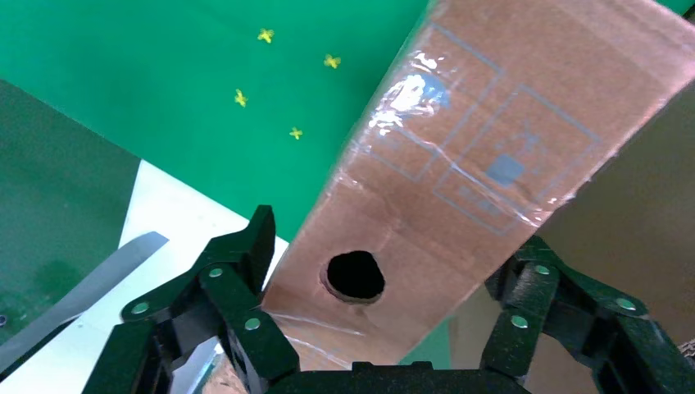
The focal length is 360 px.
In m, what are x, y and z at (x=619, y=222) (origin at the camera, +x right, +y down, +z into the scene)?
(0.256, 0.020, 0.337)

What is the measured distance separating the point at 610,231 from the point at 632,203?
33 millimetres

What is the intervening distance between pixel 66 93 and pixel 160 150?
0.390 feet

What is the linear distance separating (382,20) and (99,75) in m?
0.30

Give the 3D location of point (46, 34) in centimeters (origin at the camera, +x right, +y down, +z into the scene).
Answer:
(-31.3, -17.2, 36.6)

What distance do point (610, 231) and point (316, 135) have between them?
30.0cm

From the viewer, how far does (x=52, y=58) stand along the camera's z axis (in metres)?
0.38

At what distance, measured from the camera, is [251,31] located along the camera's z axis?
1.052 ft

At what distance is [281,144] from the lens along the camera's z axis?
0.37 m

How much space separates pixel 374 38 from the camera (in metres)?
0.30

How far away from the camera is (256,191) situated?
1.329 feet

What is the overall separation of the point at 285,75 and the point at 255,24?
5.0cm

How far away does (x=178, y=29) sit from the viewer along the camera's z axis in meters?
0.34

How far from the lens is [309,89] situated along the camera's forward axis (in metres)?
0.34

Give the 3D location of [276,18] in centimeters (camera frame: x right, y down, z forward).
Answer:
(-6.4, -16.0, 31.1)

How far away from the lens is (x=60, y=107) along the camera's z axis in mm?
407

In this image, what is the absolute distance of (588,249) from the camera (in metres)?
0.36

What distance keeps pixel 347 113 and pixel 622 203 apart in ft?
0.88
